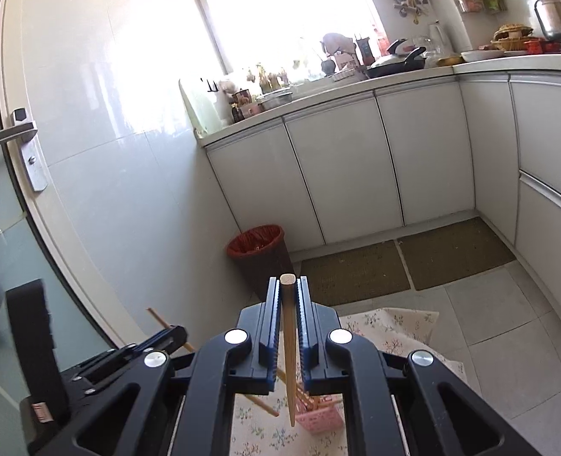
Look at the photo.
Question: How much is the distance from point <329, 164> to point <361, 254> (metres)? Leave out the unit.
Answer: 0.474

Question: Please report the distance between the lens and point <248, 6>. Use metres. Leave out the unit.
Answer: 1.297

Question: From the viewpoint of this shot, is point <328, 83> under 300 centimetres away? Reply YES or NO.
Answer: YES.

